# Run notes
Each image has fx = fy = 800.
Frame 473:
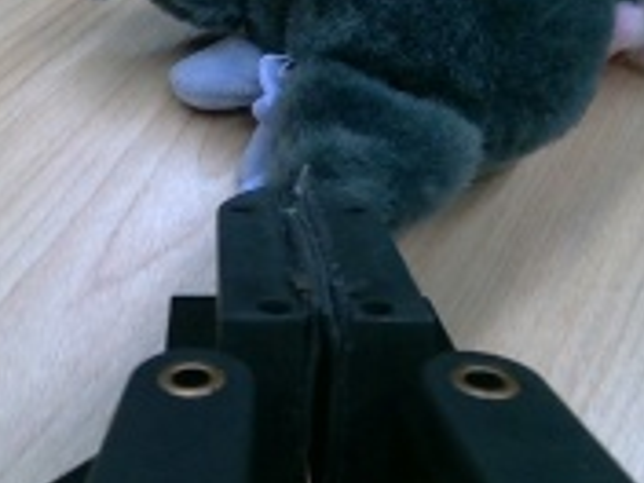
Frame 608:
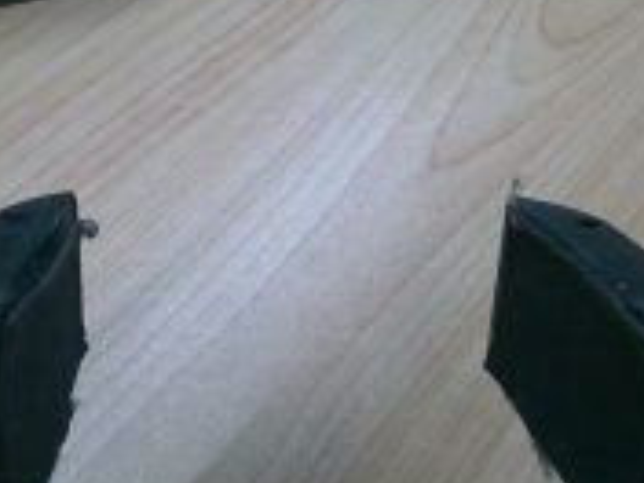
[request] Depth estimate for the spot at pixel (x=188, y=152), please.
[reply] 0.165 meters
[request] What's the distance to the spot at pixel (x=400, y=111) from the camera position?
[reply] 0.173 meters
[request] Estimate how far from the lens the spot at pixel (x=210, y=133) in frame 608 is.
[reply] 0.168 meters
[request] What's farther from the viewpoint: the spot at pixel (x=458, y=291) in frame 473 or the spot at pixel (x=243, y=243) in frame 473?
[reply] The spot at pixel (x=458, y=291) in frame 473
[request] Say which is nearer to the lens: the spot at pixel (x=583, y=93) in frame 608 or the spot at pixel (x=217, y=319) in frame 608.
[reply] The spot at pixel (x=217, y=319) in frame 608
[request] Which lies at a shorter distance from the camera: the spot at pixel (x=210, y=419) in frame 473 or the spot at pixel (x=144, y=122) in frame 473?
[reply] The spot at pixel (x=210, y=419) in frame 473
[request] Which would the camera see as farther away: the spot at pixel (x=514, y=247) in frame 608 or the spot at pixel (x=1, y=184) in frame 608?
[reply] The spot at pixel (x=1, y=184) in frame 608
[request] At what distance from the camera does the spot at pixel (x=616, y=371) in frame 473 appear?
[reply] 0.144 meters
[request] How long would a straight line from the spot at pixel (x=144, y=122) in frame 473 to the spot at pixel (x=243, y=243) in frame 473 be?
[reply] 0.078 meters
